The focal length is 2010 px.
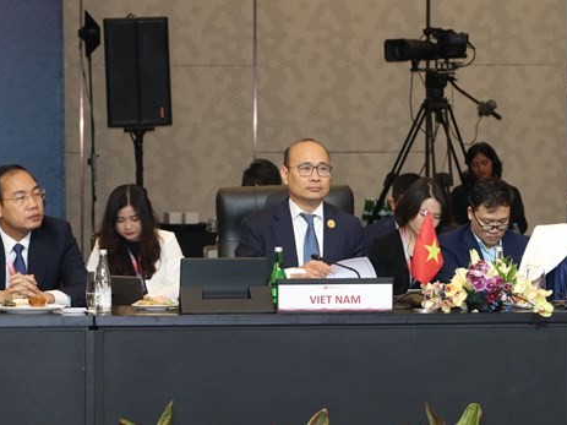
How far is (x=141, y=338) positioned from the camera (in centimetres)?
562

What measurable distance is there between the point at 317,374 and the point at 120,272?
2.62 metres

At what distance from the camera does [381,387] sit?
5678 millimetres

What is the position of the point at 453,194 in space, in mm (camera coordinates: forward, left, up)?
(11294, -958, 103)

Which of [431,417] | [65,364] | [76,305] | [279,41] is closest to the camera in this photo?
[431,417]

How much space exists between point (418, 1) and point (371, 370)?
26.6ft

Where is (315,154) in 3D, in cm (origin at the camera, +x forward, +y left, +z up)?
(730, -12, 21)

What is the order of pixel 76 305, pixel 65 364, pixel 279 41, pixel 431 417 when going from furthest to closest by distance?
pixel 279 41 > pixel 76 305 > pixel 65 364 > pixel 431 417

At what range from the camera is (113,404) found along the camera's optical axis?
5.61 metres

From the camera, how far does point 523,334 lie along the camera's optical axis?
574cm

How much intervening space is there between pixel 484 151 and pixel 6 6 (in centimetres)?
281

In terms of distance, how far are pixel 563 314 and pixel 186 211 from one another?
7786 mm

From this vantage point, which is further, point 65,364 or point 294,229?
point 294,229

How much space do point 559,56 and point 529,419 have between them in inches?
324

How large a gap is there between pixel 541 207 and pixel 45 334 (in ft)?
27.8

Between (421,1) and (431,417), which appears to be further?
(421,1)

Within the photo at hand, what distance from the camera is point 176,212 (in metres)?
13.1

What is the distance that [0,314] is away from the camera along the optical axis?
585 centimetres

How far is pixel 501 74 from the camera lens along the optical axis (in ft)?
44.9

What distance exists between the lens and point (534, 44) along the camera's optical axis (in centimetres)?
1369

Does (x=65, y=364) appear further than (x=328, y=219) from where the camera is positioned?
No

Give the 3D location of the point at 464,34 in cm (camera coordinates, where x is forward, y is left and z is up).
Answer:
(1105, -100, 98)

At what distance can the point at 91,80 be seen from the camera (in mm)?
12451
